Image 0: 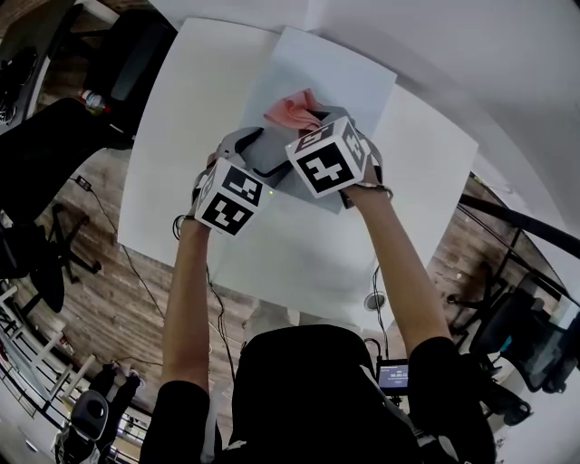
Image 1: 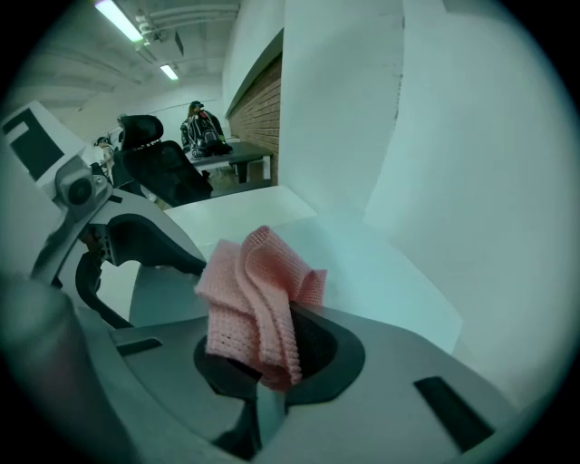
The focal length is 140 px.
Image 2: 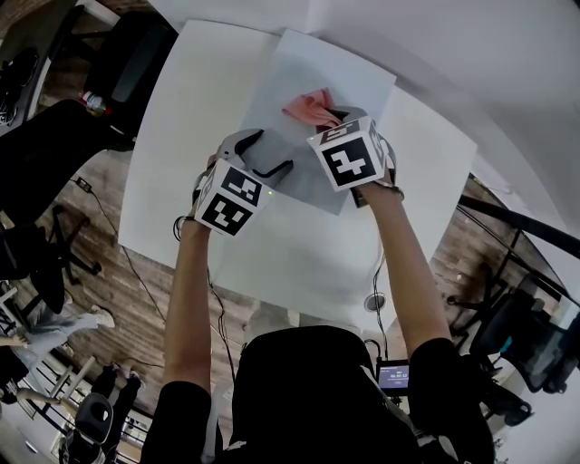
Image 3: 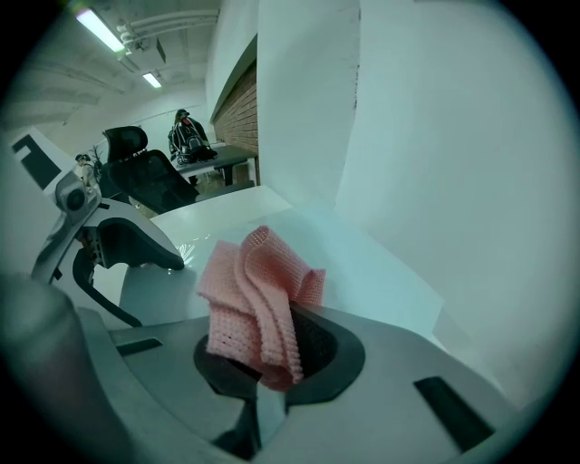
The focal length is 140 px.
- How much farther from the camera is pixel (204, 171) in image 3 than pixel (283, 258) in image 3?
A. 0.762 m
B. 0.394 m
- A
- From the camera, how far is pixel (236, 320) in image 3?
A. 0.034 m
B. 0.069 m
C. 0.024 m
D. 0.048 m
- B
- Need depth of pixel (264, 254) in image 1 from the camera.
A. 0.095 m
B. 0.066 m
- A
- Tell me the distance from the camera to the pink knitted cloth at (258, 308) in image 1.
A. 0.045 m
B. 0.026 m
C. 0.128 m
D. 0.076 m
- D
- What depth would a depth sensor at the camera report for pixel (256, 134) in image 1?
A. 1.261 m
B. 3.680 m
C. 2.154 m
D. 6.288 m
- A
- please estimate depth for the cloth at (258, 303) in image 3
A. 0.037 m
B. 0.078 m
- B
